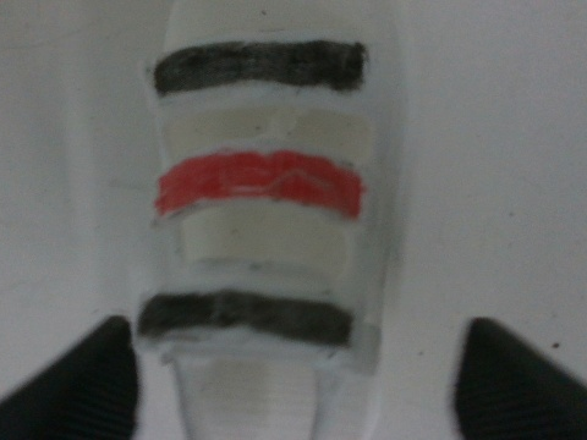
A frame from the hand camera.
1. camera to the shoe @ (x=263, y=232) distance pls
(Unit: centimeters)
About 11.4 centimeters
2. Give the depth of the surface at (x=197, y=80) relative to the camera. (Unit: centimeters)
About 11.7 centimeters
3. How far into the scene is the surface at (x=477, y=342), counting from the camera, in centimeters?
About 10.9 centimeters
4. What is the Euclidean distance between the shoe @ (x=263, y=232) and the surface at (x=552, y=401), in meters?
About 0.058 meters
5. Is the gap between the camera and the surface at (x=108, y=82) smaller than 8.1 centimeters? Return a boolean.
False
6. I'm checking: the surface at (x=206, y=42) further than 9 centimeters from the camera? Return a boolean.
True
